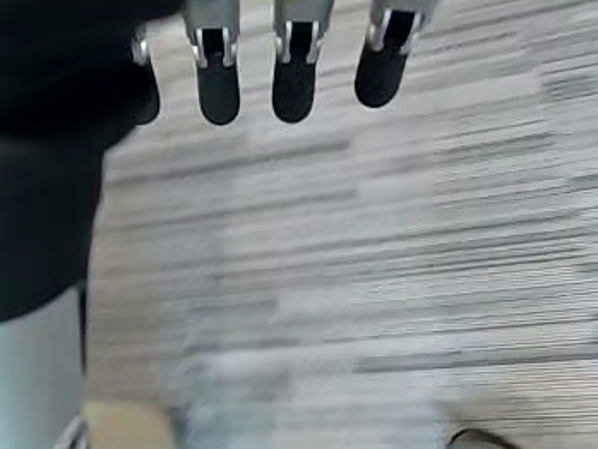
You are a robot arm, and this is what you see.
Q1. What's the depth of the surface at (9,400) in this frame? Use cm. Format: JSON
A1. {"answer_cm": 5.8}

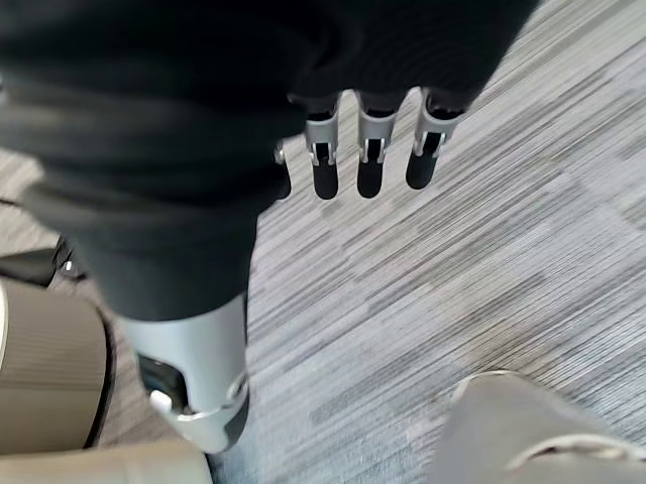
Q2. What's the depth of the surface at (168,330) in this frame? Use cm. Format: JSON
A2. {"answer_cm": 7.2}

